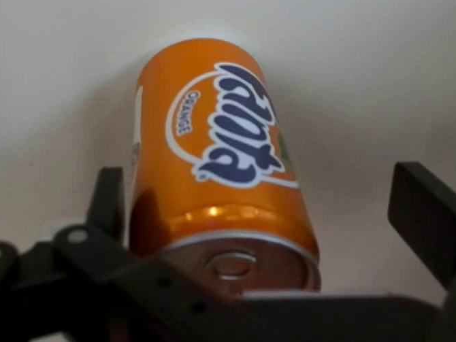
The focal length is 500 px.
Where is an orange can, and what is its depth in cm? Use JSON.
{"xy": [218, 202], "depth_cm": 13.6}
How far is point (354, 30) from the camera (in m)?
0.213
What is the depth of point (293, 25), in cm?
21.0
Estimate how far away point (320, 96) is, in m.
0.233
